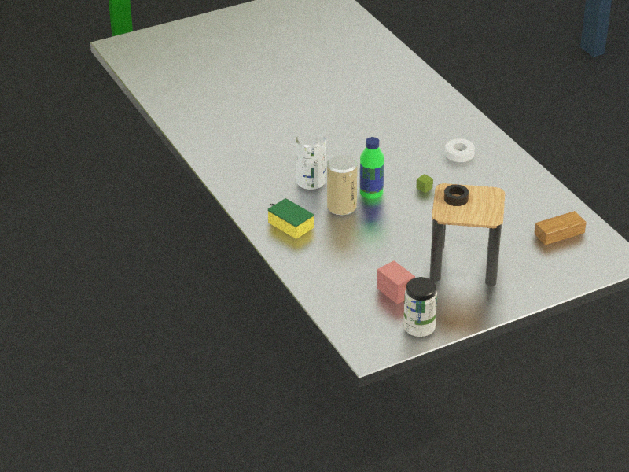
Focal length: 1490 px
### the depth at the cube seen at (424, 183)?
The cube seen at (424, 183) has a depth from the camera of 11.0 feet.

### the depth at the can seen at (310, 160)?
The can seen at (310, 160) has a depth from the camera of 10.9 feet.

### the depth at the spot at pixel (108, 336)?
The spot at pixel (108, 336) has a depth from the camera of 13.8 feet.

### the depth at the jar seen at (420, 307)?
The jar seen at (420, 307) has a depth from the camera of 9.6 feet.

